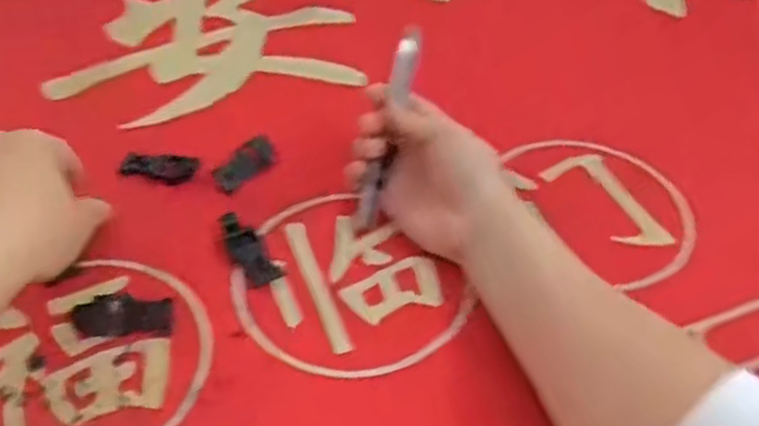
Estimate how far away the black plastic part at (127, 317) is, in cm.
38.5
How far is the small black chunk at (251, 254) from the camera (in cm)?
42.7
